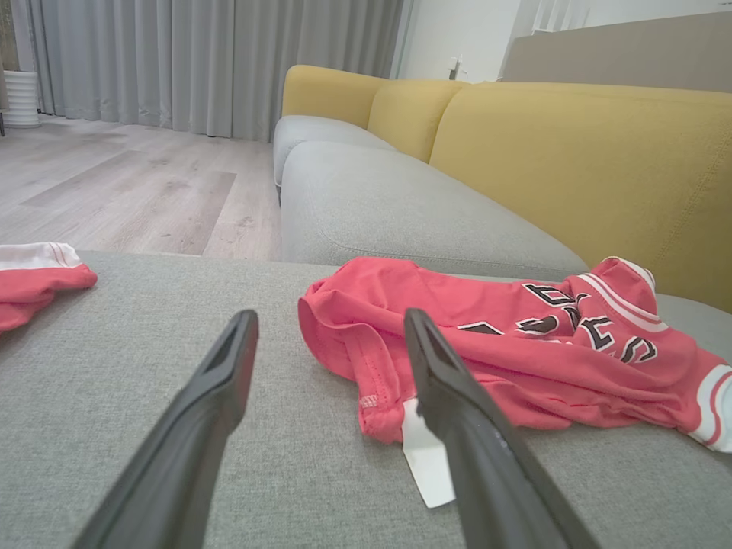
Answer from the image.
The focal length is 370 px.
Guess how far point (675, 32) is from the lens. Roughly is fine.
101 cm.
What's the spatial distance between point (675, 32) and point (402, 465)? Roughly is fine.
134 cm.
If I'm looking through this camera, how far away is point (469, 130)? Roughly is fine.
137 cm.
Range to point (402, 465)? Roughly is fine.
20 cm.
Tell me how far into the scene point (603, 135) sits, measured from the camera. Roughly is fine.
83 cm.
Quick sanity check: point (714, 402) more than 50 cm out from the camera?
No.
